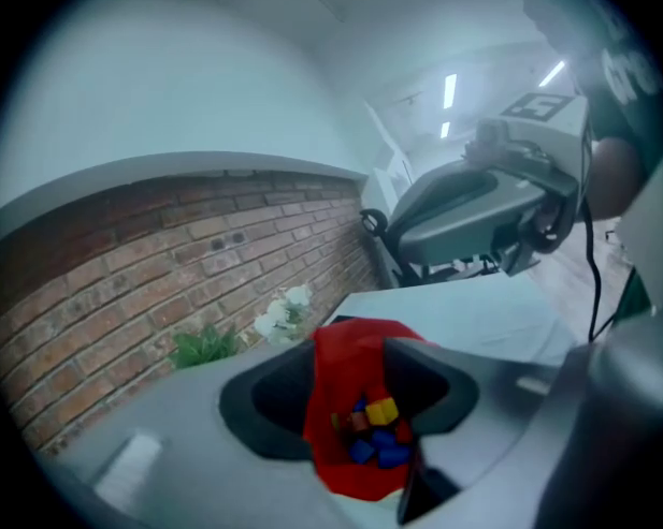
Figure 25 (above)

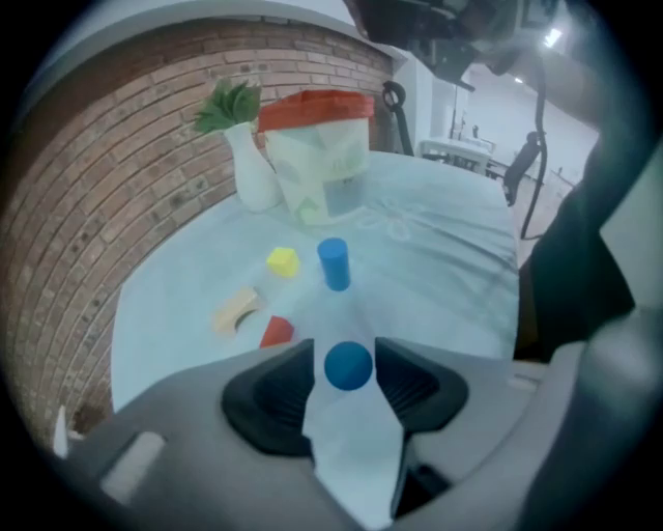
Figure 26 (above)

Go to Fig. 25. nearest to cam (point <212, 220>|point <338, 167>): Point <212, 220>
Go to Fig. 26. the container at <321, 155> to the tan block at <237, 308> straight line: 23.2 cm
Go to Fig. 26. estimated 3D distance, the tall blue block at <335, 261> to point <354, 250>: 8.9 cm
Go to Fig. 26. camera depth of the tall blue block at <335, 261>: 16.2 cm
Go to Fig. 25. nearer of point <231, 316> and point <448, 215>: Point <448, 215>
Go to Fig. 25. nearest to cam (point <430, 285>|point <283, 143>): Point <283, 143>
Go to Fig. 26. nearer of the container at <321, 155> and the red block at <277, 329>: The red block
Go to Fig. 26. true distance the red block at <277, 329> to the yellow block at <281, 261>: 9.1 cm
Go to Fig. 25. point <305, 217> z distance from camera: 76.4 cm
